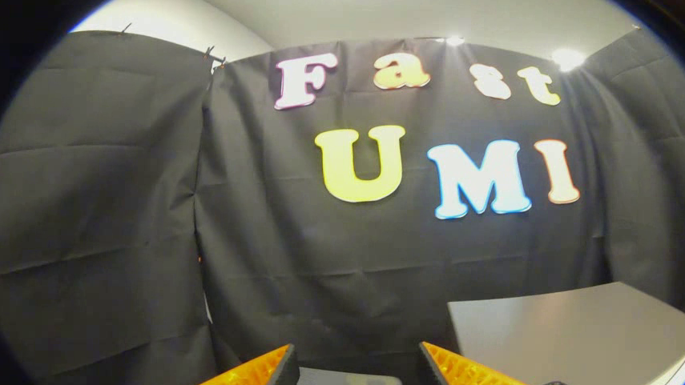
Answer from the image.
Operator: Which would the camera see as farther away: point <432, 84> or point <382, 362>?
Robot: Point <432, 84>
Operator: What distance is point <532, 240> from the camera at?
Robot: 75.2 cm
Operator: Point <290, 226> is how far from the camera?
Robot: 91.9 cm
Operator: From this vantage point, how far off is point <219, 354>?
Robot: 71.1 cm
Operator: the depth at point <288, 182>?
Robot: 95.6 cm
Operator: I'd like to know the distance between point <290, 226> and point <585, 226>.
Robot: 114.4 cm
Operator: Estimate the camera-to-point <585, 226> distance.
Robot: 68.1 cm
